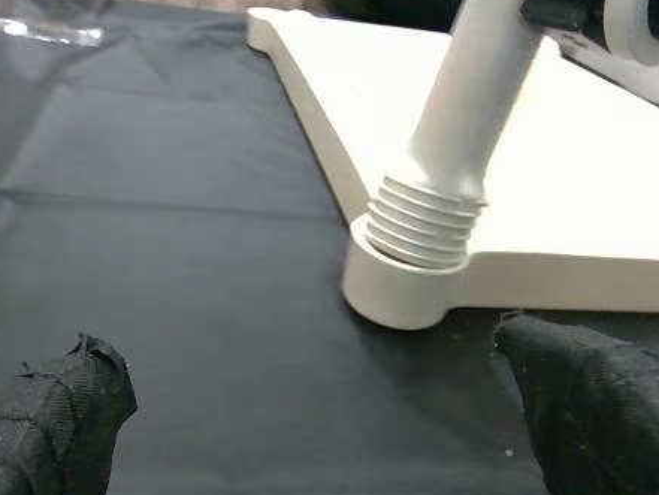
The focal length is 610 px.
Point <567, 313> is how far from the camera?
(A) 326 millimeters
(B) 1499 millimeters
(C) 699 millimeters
(A) 326 millimeters

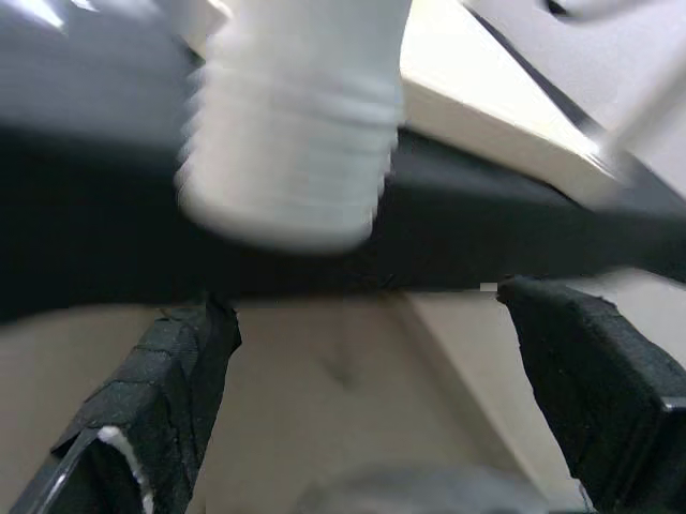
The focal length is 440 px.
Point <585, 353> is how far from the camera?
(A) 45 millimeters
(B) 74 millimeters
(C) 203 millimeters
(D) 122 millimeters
(B) 74 millimeters

